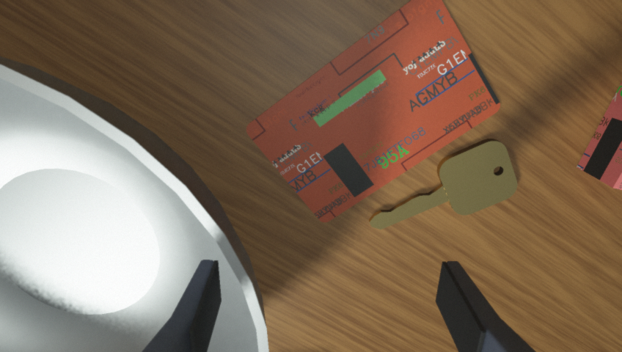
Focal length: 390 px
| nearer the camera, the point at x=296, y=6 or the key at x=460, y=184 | the point at x=296, y=6 |
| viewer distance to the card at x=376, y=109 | 15.2 cm |
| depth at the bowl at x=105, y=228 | 16.9 cm |
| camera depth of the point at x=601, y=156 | 15.0 cm |
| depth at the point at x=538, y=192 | 16.6 cm |
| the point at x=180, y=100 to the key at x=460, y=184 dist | 11.7 cm |
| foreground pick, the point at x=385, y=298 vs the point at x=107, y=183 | the point at x=107, y=183 |
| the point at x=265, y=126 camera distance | 15.5 cm |
